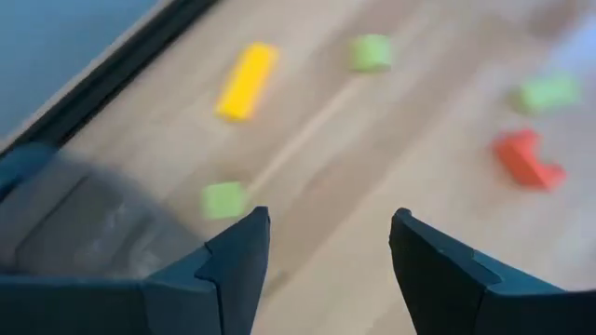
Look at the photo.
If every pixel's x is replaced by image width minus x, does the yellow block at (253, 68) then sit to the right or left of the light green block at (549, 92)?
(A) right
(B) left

(A) right

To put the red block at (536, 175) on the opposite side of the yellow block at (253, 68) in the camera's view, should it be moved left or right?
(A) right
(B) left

(B) left

